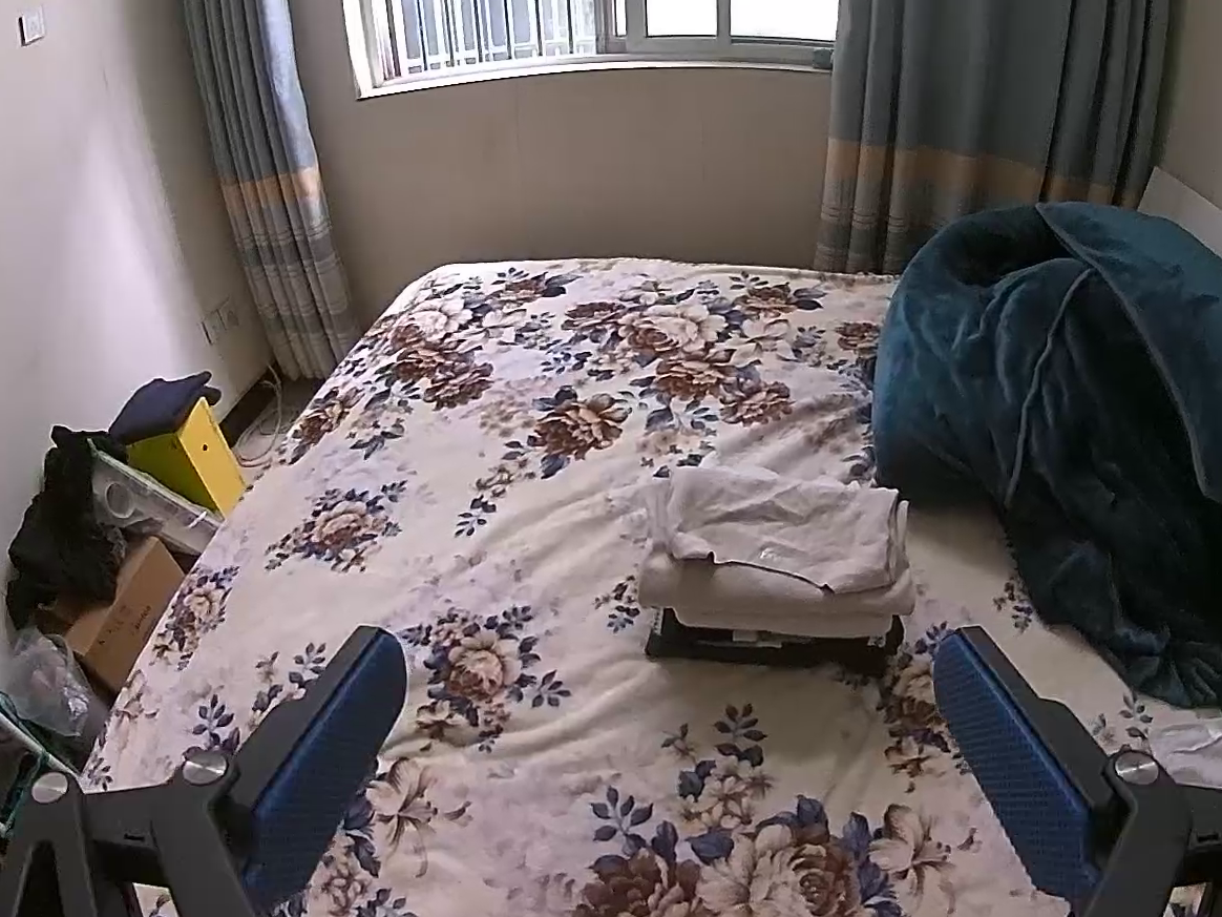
What's the real length of the white cloth at (833, 536), longest dimension? No need to be exact. 27 cm
If I'm looking through this camera, how far away is the white cloth at (833, 536)? No need to be exact. 67 cm
From the white cloth at (833, 536), how far is the cardboard box at (156, 583)? No need to be exact. 142 cm
